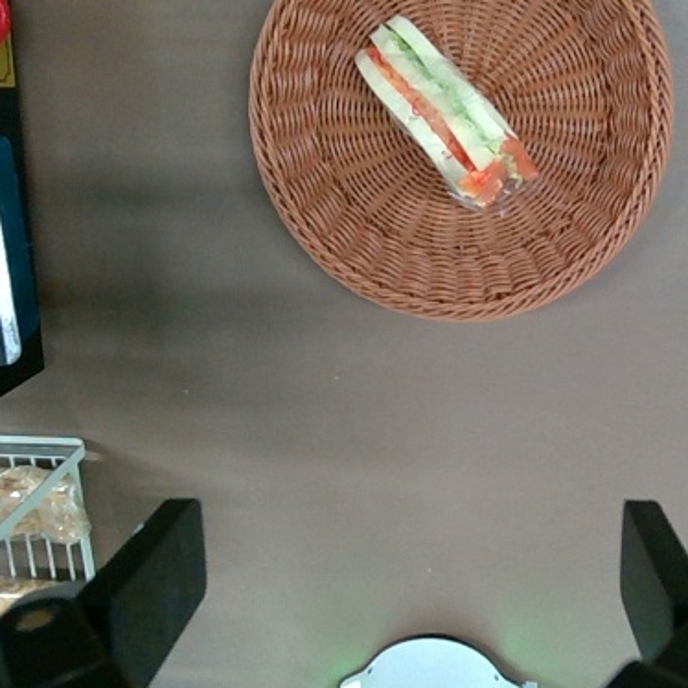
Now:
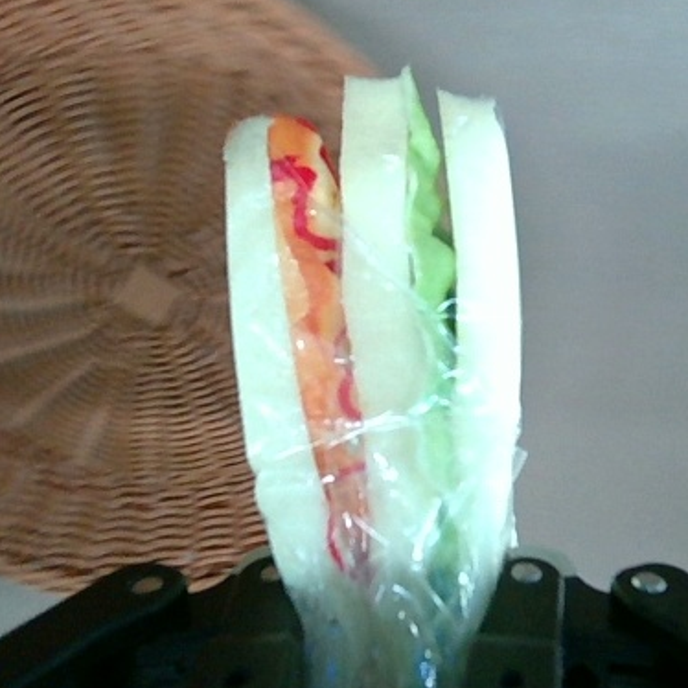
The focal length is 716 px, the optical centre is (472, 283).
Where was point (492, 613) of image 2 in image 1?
on the gripper
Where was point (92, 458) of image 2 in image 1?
[415, 233]
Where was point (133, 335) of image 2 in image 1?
hidden
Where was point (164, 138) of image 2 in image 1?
[475, 13]
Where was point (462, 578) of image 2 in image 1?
moved
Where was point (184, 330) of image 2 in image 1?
hidden
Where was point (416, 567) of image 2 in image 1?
moved
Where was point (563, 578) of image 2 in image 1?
on the gripper
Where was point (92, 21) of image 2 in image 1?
out of view
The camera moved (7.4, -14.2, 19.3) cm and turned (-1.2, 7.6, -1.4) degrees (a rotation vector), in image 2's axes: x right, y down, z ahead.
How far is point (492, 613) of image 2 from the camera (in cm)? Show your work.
In image 1: it moves with the camera, so can't triangulate
Depth ≈ 9.9 cm
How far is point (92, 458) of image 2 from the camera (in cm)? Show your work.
In image 1: (415, 233)
Lens distortion: small
Without the rotation = (415, 233) rotated by (1.2, -7.6, 1.4) degrees = (319, 214)
Parallax in y = 214 - 458 = -244 px
Pixels from centre = 214 - 283 = -69 px
Depth = (focal length × move down - pixels from centre × move ahead) / parallax = (716 × (-14.2) - (-69) × 19.3) / (-244) = (-10167.2 - (-1331.7)) / (-244) = -8835.5 / (-244) = 36.2 cm
